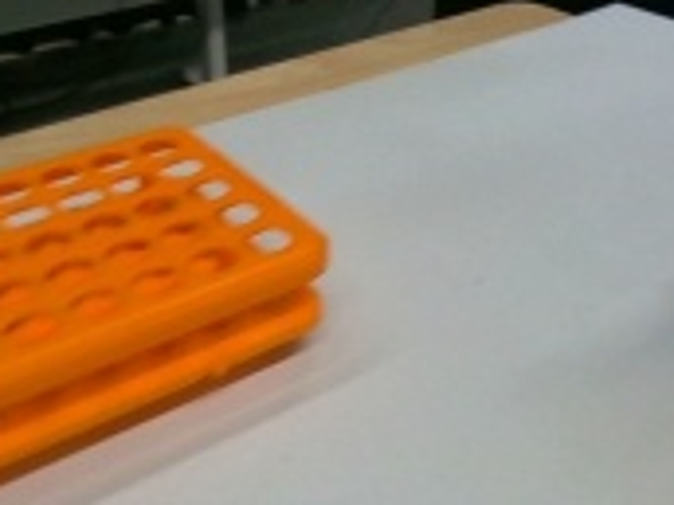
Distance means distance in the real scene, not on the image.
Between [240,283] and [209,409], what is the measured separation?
0.049 meters

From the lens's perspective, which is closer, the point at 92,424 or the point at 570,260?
the point at 92,424

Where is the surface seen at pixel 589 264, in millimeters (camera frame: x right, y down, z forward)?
(112, 5, 388)

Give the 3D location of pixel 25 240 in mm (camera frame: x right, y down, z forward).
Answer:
(-116, -4, 310)

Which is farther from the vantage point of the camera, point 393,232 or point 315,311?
point 393,232

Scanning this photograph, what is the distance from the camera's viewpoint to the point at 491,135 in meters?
0.493

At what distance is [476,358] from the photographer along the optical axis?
1.098 ft

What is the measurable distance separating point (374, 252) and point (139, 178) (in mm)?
112

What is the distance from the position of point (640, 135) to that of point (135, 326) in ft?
1.110

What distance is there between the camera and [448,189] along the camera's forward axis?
1.450 ft

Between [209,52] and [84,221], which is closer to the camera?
[84,221]

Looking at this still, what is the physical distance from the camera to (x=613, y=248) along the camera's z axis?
0.399 m

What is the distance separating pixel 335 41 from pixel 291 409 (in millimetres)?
2135

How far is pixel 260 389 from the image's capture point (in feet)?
1.037

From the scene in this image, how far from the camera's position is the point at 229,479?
0.281m

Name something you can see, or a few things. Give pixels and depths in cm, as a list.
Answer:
- orange tube rack (60, 334): 26.7 cm

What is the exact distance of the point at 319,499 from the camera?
0.275m

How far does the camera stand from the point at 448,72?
568 millimetres
